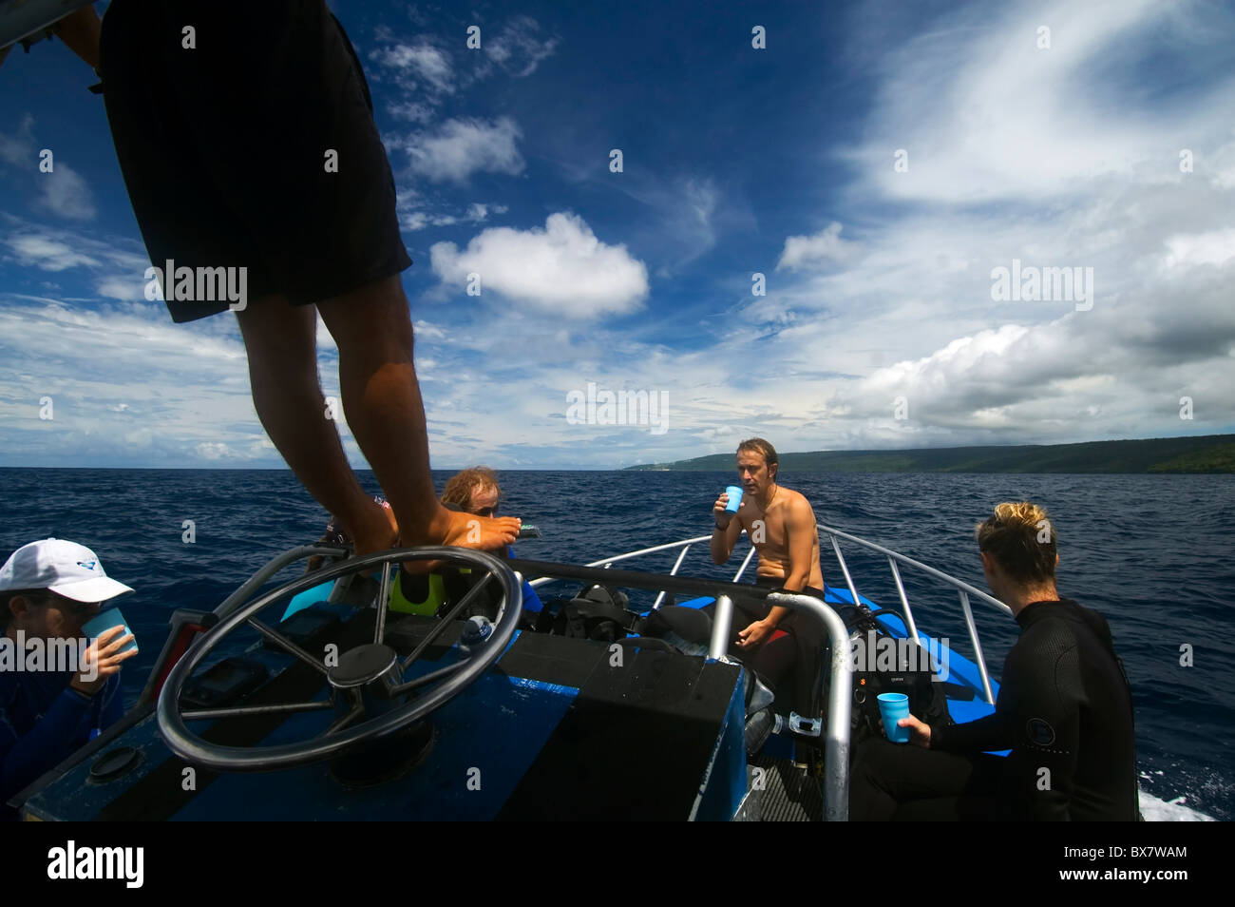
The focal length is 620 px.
the man holding blue cup near (1028, 713) depth estimate: 1.68 m
